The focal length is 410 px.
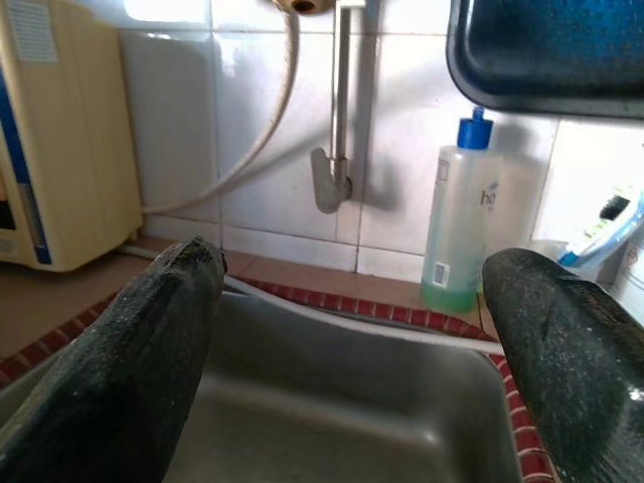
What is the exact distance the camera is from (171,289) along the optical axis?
0.072 metres

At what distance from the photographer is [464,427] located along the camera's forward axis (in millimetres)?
394

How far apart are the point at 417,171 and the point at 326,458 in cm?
34.0

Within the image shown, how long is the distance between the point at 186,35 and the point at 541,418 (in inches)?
21.19

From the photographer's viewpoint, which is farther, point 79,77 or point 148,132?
point 148,132

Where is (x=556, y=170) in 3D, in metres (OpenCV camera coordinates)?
(0.248, -0.068, 0.421)

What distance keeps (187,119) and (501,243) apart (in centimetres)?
41.6

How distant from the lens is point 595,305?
2.67 inches

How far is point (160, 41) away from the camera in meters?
0.497

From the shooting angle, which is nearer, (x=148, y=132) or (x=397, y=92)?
(x=397, y=92)

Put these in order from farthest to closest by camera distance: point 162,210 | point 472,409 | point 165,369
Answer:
point 162,210 > point 472,409 > point 165,369

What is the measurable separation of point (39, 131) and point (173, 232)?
219 millimetres

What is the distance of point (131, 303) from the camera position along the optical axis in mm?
66

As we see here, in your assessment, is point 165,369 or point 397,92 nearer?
point 165,369

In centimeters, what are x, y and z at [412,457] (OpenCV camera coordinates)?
(9.8, 24.4, 43.7)

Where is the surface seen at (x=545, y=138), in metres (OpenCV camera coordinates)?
(0.232, -0.100, 0.415)

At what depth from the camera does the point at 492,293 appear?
95mm

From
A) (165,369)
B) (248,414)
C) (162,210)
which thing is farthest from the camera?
(162,210)

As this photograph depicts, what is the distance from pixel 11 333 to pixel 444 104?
0.486 metres

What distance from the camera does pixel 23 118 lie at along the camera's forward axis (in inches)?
14.89

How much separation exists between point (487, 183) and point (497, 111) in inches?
3.38

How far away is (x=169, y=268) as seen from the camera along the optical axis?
0.250 feet

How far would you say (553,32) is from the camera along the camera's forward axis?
1.092ft
